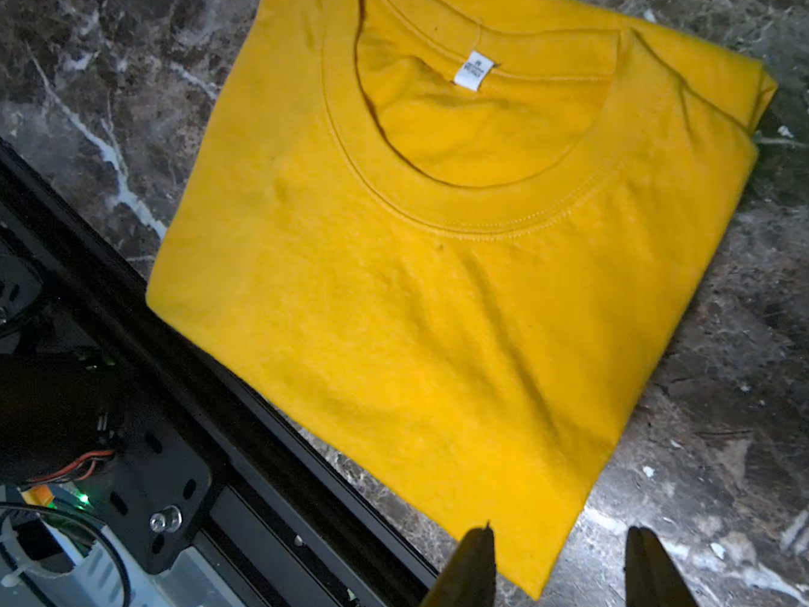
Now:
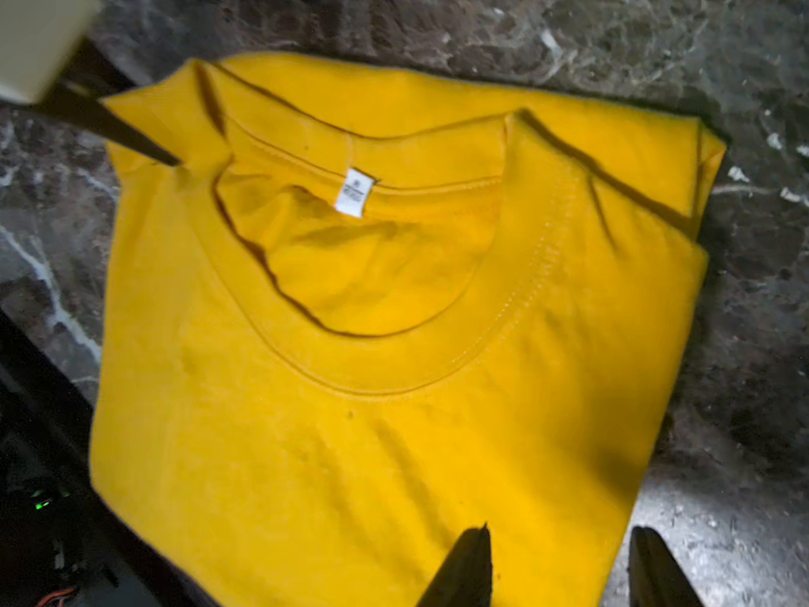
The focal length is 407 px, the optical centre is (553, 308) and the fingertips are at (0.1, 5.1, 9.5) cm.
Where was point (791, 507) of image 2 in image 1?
[804, 375]
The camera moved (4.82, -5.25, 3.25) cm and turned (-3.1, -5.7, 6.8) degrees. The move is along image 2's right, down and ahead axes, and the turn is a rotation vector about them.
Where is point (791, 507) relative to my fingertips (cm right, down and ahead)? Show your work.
In image 1: (804, 375)
Lens distortion: small
Without the rotation = (804, 375) rotated by (3.1, 5.7, -6.8) degrees = (867, 322)
Disparity in y = 322 - 507 = -185 px
Pixels from centre = 322 - 308 = 14 px
Depth = (focal length * move down - pixels from centre * move ahead) / disparity = (407 * (-5.25) - 14 * 3.25) / (-185) = (-2136.75 - 45.5) / (-185) = -2182.25 / (-185) = 11.8 cm
Right of the camera: about 6.9 cm
Down from the camera: about 5.4 cm
Offset = (right, down, depth) - fingertips = (6.9, 5.4, 11.8) - (0.1, 5.1, 9.5) = (6.8, 0.3, 2.3) cm
Between the fingers? no
